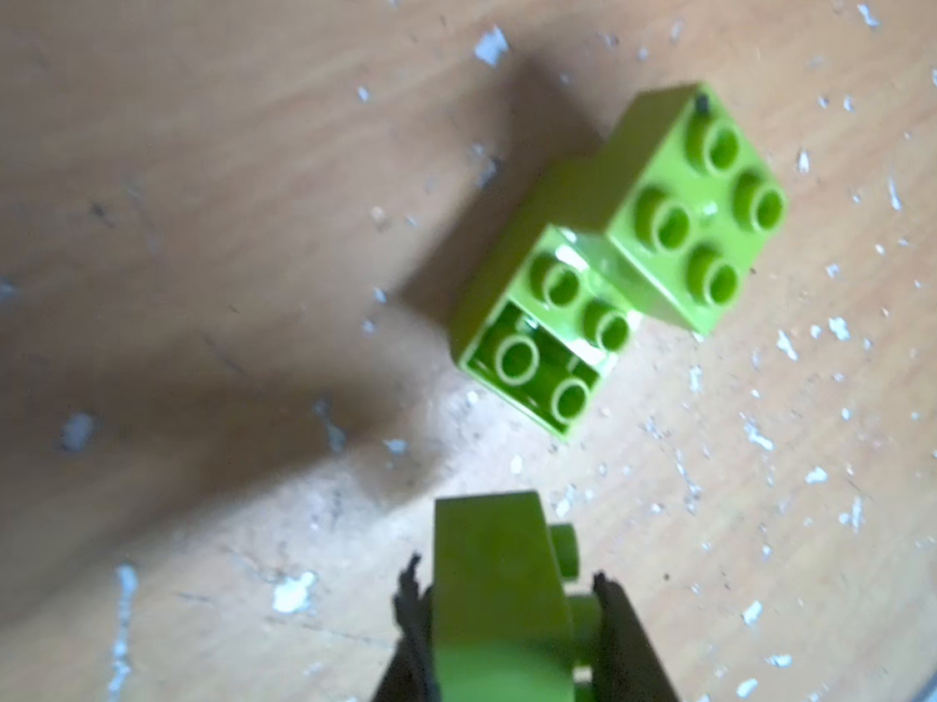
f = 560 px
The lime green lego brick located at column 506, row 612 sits 0.8 in from the gripper's fingertips.
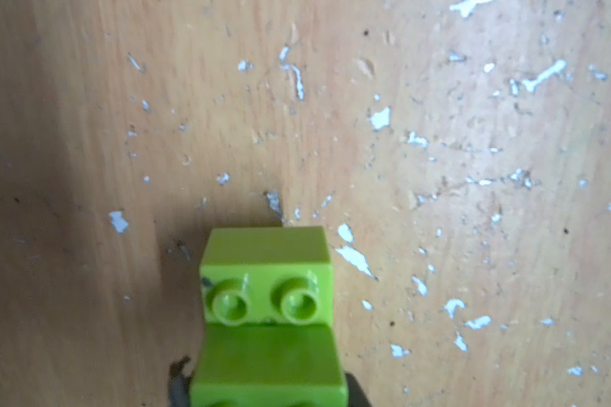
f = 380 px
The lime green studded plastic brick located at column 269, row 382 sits 1.2 in from the gripper's fingertips.
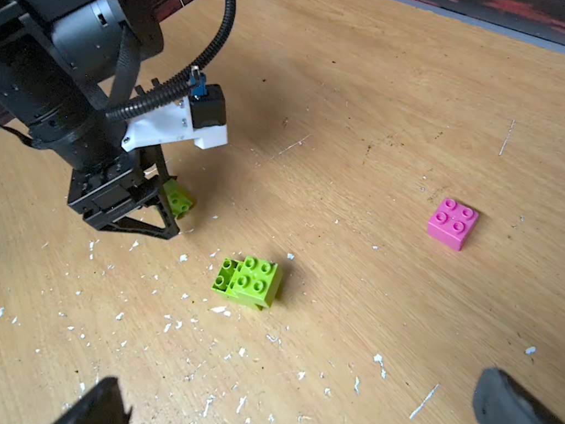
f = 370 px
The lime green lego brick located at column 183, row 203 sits 13.4 in from the gripper's fingertips.
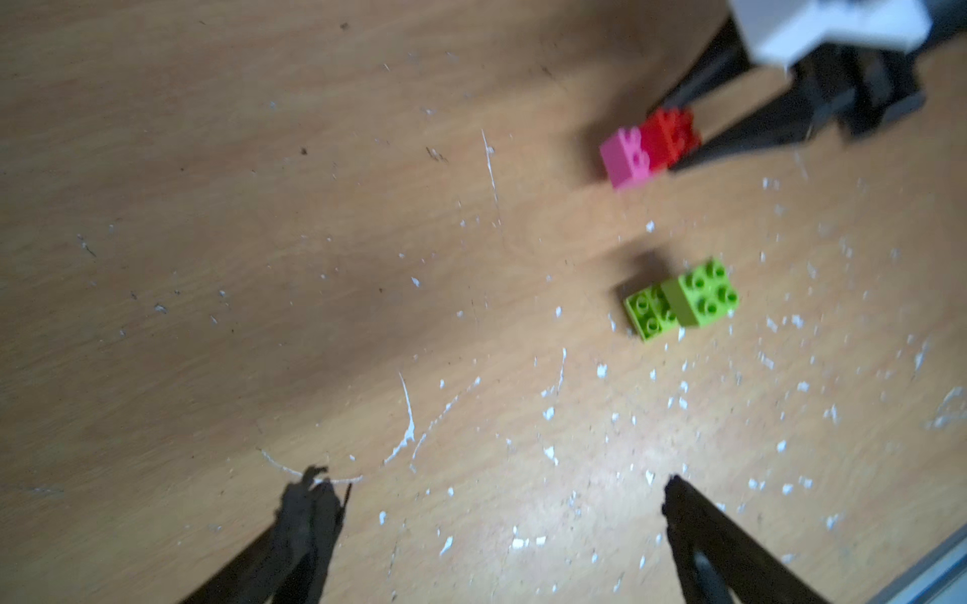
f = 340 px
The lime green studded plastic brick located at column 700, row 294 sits 7.0 in from the gripper's fingertips.
